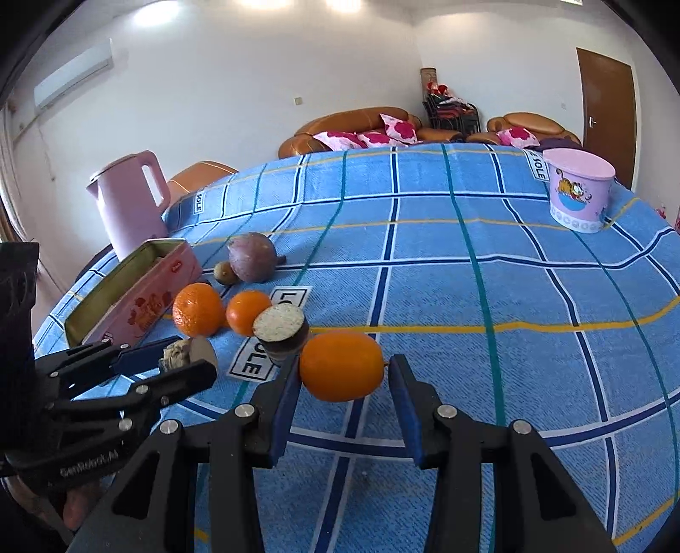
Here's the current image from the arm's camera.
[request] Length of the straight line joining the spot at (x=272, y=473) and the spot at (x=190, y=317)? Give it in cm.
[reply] roughly 13.4 cm
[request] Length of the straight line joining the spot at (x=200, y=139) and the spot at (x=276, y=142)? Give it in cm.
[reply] roughly 79.2 cm
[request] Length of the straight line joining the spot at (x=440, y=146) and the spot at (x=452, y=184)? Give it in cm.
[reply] roughly 7.6 cm
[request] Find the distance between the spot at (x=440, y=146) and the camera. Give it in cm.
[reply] roughly 33.9 cm
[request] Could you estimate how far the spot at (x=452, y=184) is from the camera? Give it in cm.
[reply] roughly 32.1 cm
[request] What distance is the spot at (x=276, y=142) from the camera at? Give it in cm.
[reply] roughly 226.0 cm
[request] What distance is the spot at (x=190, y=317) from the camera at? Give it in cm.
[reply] roughly 18.2 cm
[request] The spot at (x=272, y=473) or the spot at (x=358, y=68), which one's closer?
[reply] the spot at (x=272, y=473)
